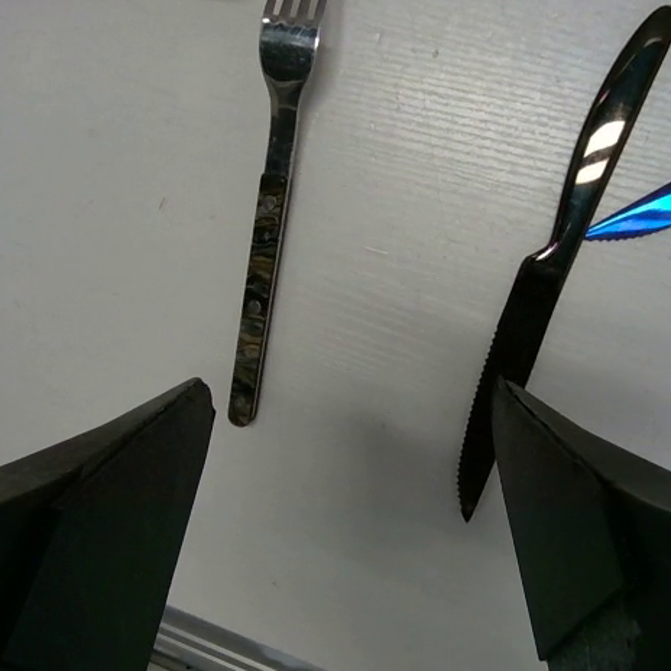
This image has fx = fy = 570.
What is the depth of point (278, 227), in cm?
24.3
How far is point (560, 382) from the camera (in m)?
0.237
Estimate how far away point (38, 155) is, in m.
0.272
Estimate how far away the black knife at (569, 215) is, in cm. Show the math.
Real size ≈ 20.1 cm
Edges: (458, 480), (655, 11)
Size in pixels = √((655 − 458)² + (480 − 11)²) = 509 px
Distance = focal length × real size / size in pixels = 570 × 20.1 / 509 = 22.5 cm
